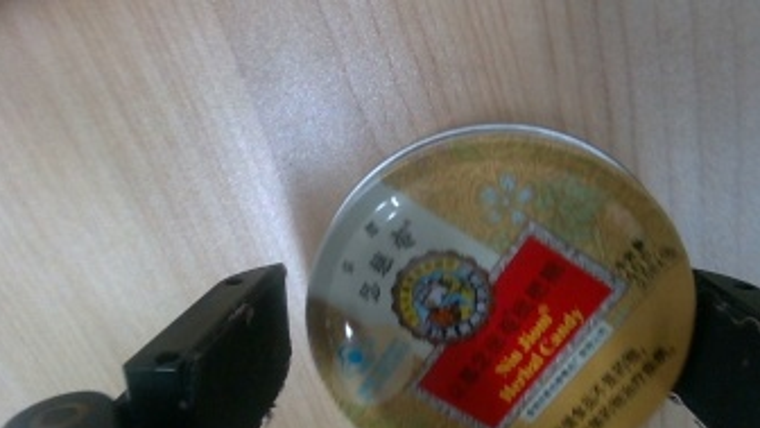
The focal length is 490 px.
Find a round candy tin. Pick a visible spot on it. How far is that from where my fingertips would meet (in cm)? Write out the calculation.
Where the fingertips would meet: pixel (467, 300), depth ≈ 11.2 cm
Round candy tin: pixel (501, 300), depth ≈ 7.9 cm
Forward = object depth - fingertip depth = 7.9 - 11.2 = -3.3 cm
Right of the fingertips ≈ 0.3 cm
Down from the fingertips ≈ -0.2 cm
Straight-line distance = sqrt(forward^2 + right^2 + down^2) = sqrt((-3.3)^2 + 0.3^2 + (-0.2)^2) = 3.3 cm
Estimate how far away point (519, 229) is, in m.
0.076
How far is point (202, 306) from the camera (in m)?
0.077
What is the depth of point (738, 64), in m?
0.092
